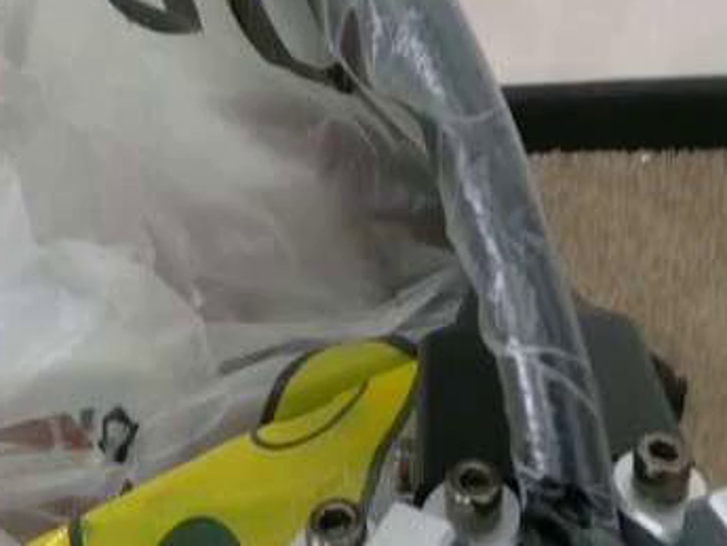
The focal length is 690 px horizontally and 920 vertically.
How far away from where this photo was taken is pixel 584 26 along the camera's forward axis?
44.6cm

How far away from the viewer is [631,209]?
47.8 cm

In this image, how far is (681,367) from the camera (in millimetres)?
417

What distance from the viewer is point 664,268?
450mm

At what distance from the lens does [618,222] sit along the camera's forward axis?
1.569 feet

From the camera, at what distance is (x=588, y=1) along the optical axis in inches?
17.13
